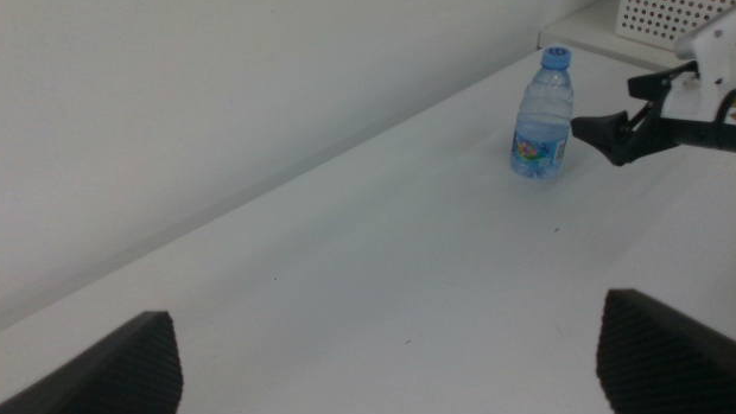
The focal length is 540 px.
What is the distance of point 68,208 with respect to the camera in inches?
23.59

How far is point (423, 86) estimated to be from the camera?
2.856ft

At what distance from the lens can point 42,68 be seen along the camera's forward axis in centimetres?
51.4

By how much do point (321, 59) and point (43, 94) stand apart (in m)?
0.328

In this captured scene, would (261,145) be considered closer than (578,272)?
No

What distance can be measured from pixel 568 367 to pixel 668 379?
0.421 m

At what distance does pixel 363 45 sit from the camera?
29.57 inches

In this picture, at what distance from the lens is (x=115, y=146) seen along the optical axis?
1.968 feet

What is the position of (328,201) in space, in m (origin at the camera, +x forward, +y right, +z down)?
(0.664, -0.049, -0.007)

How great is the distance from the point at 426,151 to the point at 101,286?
0.426m

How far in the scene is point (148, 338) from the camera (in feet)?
0.346

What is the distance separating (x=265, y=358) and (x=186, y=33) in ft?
1.160

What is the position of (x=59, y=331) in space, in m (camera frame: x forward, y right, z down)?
(0.543, -0.309, 0.125)

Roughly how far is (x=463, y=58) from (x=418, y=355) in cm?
56.7

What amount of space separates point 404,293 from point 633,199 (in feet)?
0.998

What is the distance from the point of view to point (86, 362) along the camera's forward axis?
0.093 meters

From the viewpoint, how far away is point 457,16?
2.758 ft

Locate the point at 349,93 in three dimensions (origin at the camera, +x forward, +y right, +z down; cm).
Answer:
(77.7, -2.7, -16.5)

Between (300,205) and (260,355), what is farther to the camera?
(300,205)

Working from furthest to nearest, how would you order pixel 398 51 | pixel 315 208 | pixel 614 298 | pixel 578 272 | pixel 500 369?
pixel 398 51 > pixel 315 208 > pixel 578 272 > pixel 500 369 > pixel 614 298

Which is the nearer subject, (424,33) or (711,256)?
(711,256)

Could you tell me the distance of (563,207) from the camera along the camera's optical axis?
631mm

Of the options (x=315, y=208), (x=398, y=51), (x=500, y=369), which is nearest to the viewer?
(x=500, y=369)
